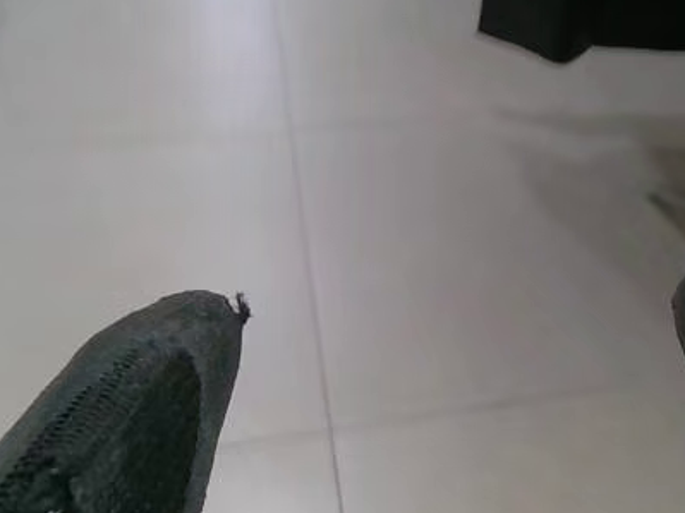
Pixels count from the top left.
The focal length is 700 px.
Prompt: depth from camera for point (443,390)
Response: 91.7 centimetres

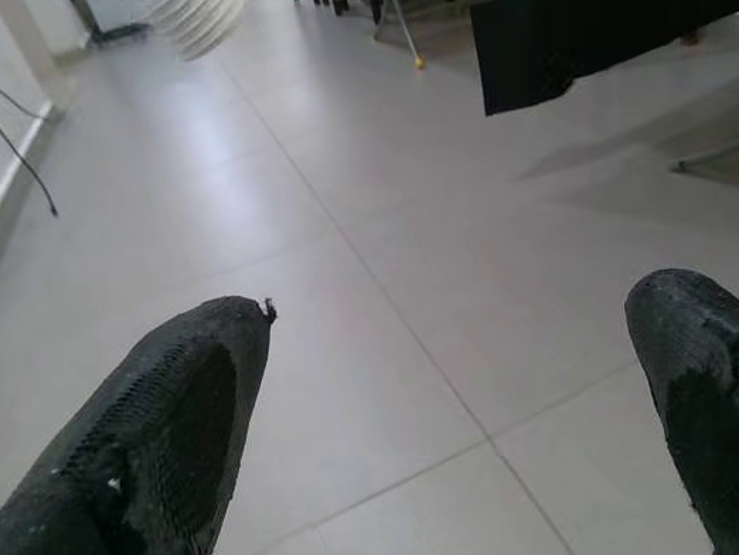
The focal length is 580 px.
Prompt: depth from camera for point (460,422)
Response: 71.4 centimetres

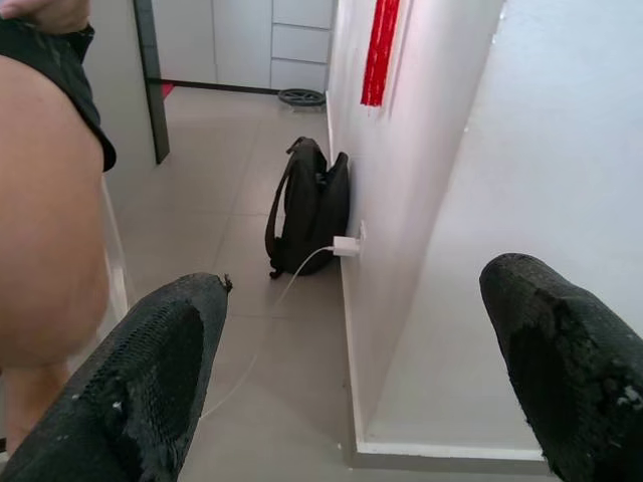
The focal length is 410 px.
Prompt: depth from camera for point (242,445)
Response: 83.6 centimetres

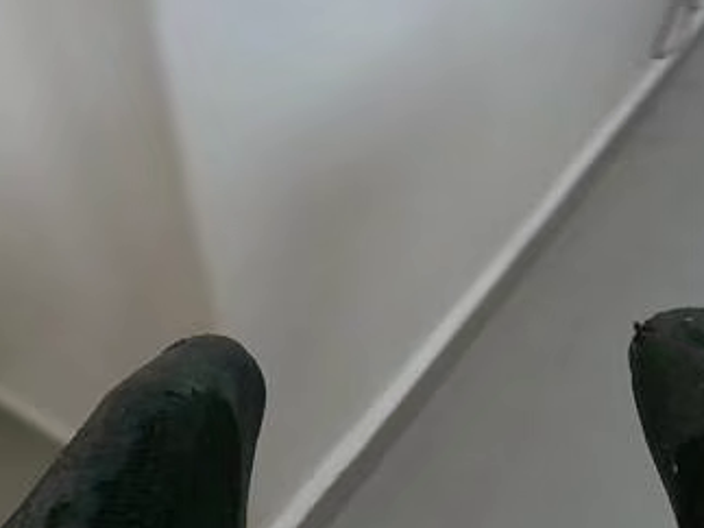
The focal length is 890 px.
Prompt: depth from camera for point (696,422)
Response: 8.0 centimetres

